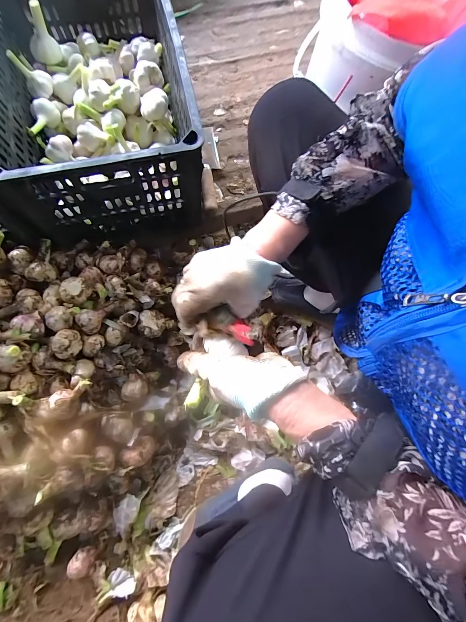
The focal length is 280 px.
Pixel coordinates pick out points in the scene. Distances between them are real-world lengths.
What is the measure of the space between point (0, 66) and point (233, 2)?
2.327 ft

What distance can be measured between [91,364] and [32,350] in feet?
0.343

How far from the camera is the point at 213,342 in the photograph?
29.1cm

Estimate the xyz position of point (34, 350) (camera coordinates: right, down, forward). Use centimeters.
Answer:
(-35.1, 6.7, 46.5)

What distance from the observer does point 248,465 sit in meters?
0.546

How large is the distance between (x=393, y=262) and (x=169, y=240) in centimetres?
46.2

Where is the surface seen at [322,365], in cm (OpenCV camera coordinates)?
(17.5, 10.5, 57.5)

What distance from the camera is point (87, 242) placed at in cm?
51.9

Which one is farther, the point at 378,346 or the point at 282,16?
the point at 282,16

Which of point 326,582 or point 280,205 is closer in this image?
point 326,582

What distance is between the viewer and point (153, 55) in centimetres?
50.7

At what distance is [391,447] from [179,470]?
17.73 inches

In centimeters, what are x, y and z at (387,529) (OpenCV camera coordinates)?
(11.3, 15.9, 22.5)

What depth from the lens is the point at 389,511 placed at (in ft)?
0.727

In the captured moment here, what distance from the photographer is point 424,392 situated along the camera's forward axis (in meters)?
0.200

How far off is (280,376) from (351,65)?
50.3 cm

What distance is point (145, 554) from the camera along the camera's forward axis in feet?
1.679

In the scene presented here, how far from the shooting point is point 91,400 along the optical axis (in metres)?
0.487

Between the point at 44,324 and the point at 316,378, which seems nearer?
the point at 44,324

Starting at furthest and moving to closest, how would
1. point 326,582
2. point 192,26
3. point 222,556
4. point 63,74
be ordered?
point 192,26 > point 63,74 > point 222,556 > point 326,582

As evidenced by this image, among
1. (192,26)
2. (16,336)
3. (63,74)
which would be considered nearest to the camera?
(16,336)

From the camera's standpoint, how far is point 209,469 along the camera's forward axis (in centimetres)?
56.3

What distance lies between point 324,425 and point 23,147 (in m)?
0.569
